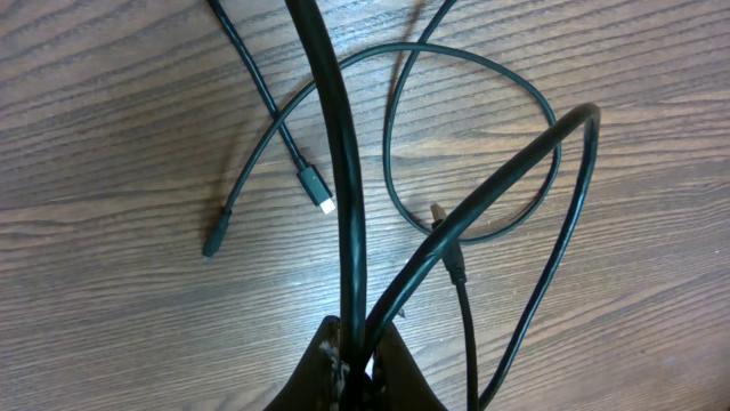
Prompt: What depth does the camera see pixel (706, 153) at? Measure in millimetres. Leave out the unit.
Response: 282

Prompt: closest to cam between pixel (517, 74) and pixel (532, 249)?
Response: pixel (517, 74)

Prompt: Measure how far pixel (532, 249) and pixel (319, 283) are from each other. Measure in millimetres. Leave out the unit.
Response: 160

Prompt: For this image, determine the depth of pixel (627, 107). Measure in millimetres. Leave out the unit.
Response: 254

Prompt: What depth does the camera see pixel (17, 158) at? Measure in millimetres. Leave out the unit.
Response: 190

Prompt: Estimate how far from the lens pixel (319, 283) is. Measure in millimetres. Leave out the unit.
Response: 252

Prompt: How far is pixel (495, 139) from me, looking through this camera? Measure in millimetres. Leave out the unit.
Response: 242

